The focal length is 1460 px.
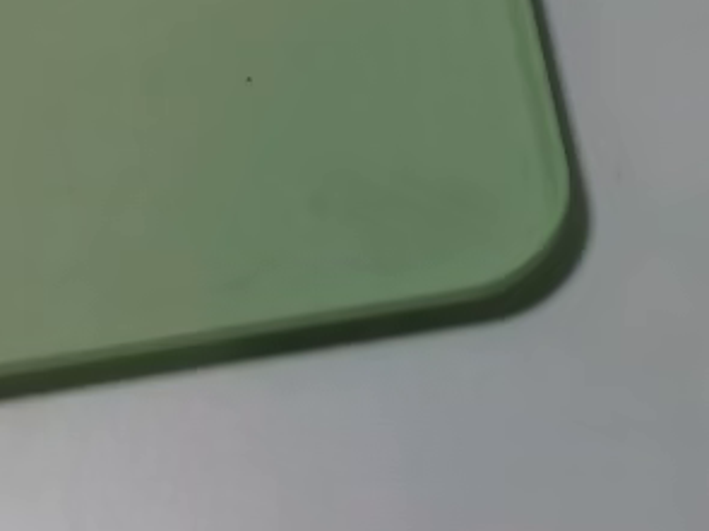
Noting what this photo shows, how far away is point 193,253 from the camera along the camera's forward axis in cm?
39.8

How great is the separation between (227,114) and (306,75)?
2.5cm

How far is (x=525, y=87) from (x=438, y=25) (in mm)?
34

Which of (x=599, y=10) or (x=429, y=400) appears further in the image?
(x=599, y=10)

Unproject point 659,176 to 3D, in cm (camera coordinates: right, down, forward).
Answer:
(8.4, -2.4, 39.6)

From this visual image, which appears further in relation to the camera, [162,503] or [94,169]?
[94,169]

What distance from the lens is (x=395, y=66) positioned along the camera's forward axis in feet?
1.373

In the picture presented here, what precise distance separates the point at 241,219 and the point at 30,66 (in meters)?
0.084

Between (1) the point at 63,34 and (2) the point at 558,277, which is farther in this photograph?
(1) the point at 63,34

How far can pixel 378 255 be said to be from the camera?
0.391m

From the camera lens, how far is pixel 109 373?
0.388m

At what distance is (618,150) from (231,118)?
4.30 inches

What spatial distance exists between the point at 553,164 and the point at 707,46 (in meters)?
0.063

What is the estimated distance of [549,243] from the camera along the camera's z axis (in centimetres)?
38.3

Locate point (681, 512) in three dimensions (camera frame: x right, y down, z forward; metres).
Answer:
(0.079, 0.060, 0.352)

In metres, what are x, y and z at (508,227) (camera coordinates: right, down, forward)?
(0.041, -0.010, 0.390)

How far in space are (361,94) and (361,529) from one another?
0.410ft

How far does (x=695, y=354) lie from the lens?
0.371 meters

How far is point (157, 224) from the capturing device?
40.3 cm

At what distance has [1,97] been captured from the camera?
42.9cm

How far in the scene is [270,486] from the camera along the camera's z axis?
0.369 metres
